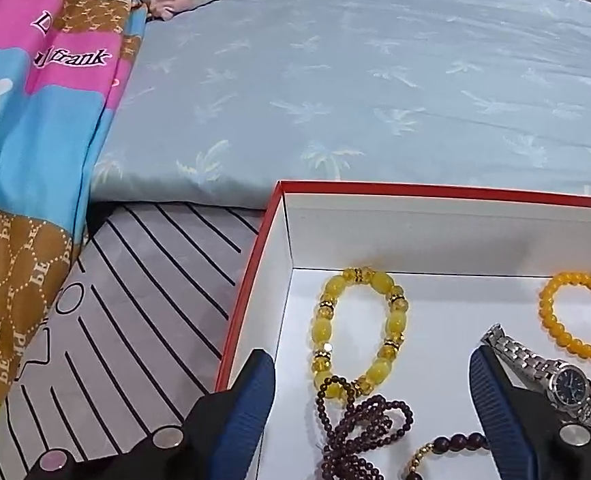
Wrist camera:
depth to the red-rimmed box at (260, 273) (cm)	18.7
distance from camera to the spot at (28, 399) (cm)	19.7
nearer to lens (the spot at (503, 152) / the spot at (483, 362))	spot at (483, 362)
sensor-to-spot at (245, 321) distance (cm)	16.5
